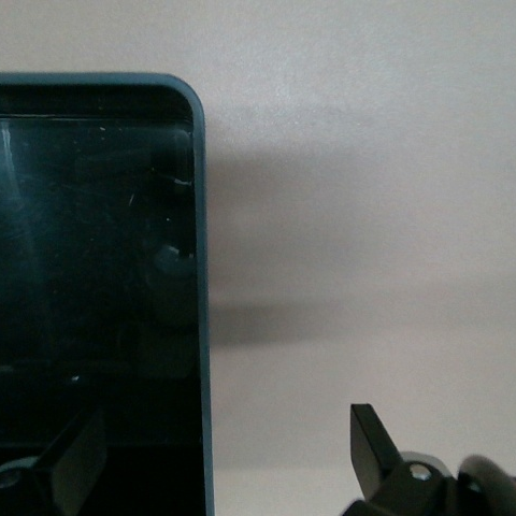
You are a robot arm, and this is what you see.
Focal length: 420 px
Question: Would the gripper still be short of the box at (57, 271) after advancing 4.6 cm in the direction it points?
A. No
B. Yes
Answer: B.

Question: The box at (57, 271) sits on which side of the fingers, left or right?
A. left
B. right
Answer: A.

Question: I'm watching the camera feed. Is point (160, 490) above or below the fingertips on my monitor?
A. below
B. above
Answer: A.

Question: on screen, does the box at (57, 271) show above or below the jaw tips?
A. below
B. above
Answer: B.

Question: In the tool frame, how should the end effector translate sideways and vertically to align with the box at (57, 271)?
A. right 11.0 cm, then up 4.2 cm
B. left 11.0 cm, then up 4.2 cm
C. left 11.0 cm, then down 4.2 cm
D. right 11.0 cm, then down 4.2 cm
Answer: B.

